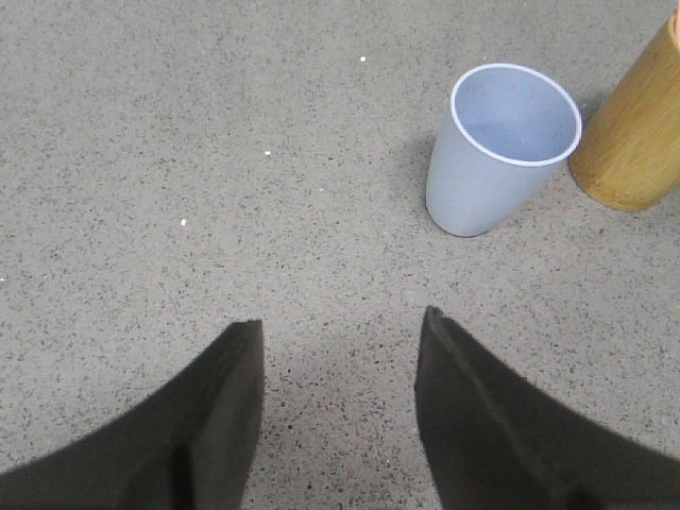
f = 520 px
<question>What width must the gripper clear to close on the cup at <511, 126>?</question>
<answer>0.069 meters</answer>
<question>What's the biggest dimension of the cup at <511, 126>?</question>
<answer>0.114 meters</answer>
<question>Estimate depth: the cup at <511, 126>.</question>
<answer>0.357 meters</answer>
